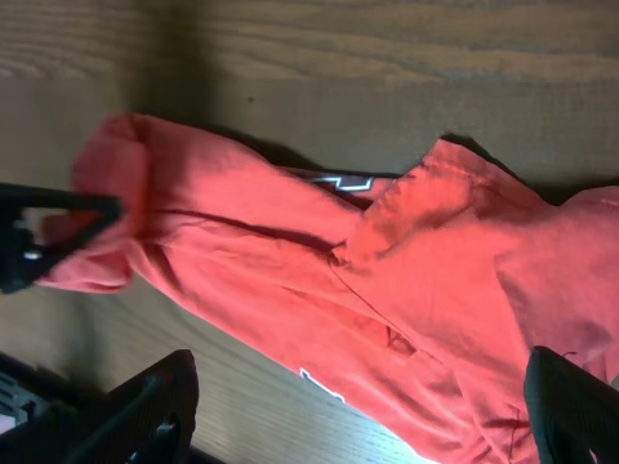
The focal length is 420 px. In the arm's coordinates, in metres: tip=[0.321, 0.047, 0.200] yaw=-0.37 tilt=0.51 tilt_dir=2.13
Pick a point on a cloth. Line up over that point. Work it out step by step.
Cloth: at (397, 285)
Where the gripper would land: (476, 253)
Gap right in the image ≈ -0.052 m
Gap up in the image ≈ -0.028 m
Image right, in the arm's axes = (cos(yaw), sin(yaw)) = (cos(-0.37), sin(-0.37)) = (0.932, -0.362)
Image up, in the arm's axes = (-sin(yaw), cos(yaw)) = (0.362, 0.932)
Move = gap right × image right + gap up × image up = -0.052 × (0.932, -0.362) + (-0.028) × (0.362, 0.932) = (-0.059, -0.007) m
Target = tip + move = (0.321, 0.047) + (-0.059, -0.007) = (0.262, 0.040) m
Distance to move = √((-0.059)² + (-0.007)²) = 0.059 m
Lined up already (within 0.02 m)? 0.059 ≥ 0.02, so no
